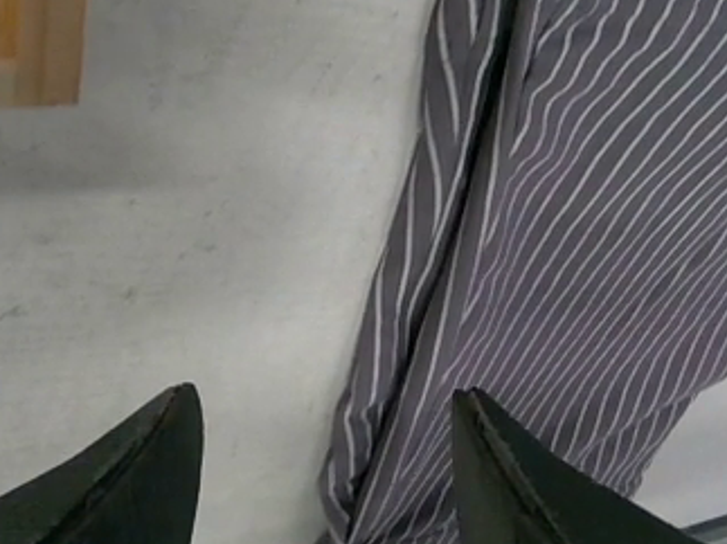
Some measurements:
Prompt: Guess how far the striped cloth at (665, 111) is from the lens.
Response: 22.3 cm

Prompt: Are the gripper and the striped cloth at (665, 111) aligned to within 5 cm? Reply YES or NO.
Response: NO

